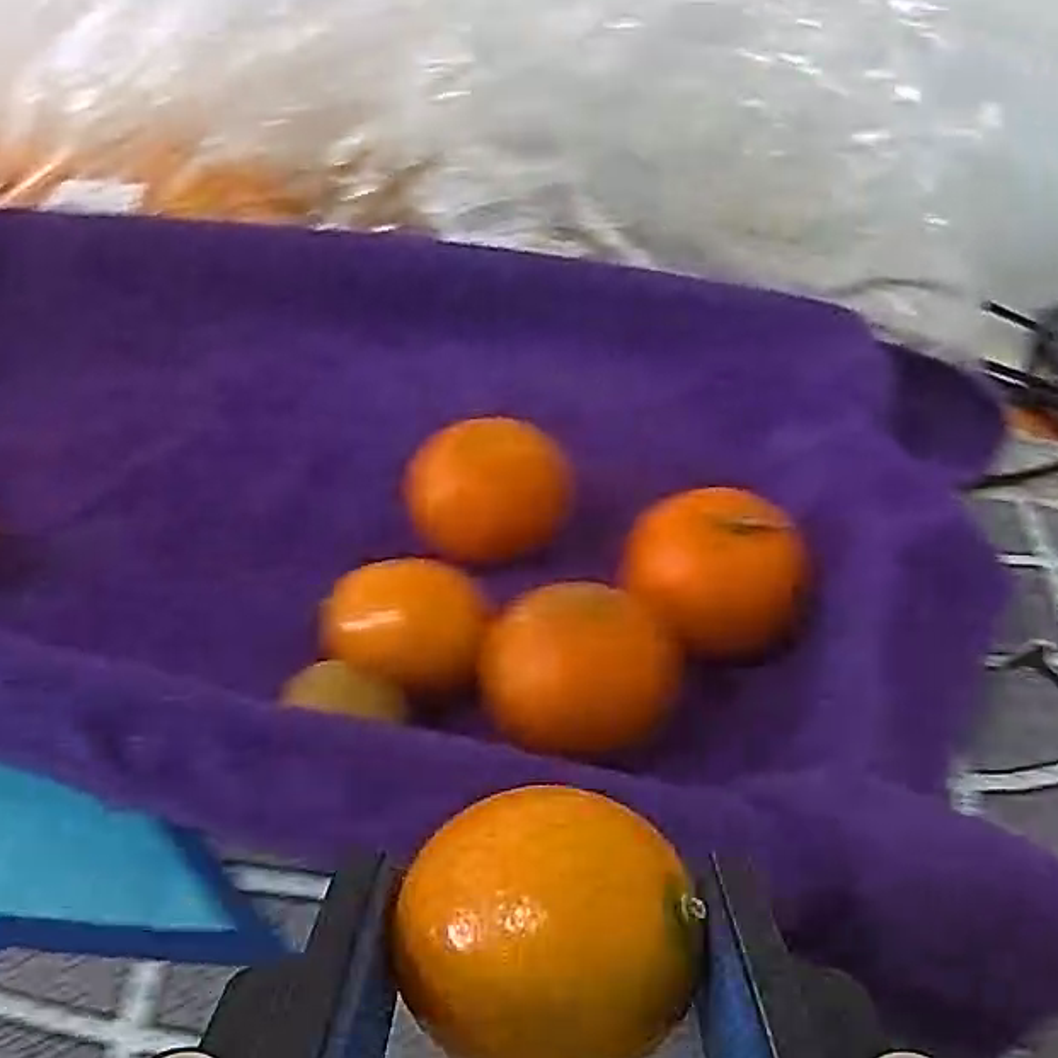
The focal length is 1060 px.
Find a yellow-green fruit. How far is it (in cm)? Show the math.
Location: (331, 687)
Edge pixels: (291, 679), (405, 698)
Apparent size = √((405 - 291)² + (698 - 679)²) = 116 px
Actual size ≈ 2.4 cm
Depth = focal length × actual size / apparent size = 1060 × 2.4 / 116 = 21.9 cm
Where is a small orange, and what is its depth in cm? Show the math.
Location: (576, 663)
Edge pixels: (479, 671), (680, 671)
Apparent size = 680 - 479 = 201 px
Actual size ≈ 4.2 cm
Depth = focal length × actual size / apparent size = 1060 × 4.2 / 201 = 22.1 cm
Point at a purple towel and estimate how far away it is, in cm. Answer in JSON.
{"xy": [188, 418], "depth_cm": 31.6}
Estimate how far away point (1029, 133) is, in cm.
42.8
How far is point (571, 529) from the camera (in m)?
0.283
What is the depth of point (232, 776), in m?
0.200
